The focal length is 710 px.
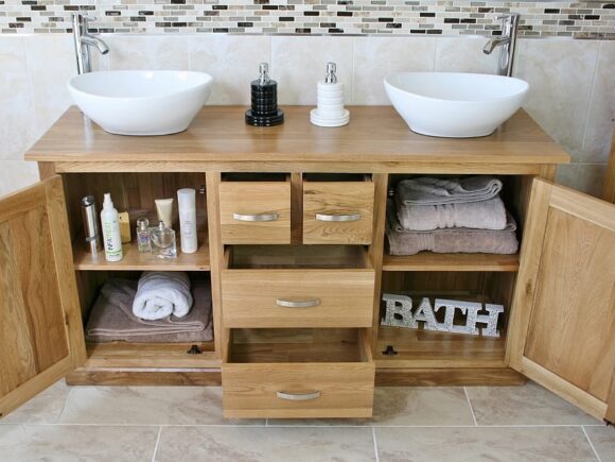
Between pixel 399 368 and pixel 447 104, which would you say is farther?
pixel 399 368

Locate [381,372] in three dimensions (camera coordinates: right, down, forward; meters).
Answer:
(0.22, 0.42, 2.13)

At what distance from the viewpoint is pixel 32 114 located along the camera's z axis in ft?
7.39

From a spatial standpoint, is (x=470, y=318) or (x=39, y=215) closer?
(x=39, y=215)

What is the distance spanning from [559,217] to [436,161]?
342 mm

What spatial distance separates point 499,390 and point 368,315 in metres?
0.57

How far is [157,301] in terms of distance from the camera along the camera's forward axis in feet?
6.99

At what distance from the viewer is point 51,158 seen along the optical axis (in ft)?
5.92

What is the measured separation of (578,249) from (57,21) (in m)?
1.63

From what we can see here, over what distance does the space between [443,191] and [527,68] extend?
0.54 m

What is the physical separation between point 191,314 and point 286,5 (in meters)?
0.98

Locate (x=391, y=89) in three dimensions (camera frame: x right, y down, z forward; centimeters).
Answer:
(23, -38, 190)

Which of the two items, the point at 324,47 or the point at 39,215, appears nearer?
the point at 39,215

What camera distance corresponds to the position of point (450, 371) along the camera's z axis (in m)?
2.13

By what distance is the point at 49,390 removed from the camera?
6.90 feet

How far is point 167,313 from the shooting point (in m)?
2.14

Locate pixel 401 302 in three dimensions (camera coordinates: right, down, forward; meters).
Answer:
(0.29, 0.22, 2.20)

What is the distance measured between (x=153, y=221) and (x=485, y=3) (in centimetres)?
121

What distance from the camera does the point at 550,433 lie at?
1.97 meters

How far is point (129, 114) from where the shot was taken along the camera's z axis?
1813mm

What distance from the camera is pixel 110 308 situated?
2.20 meters
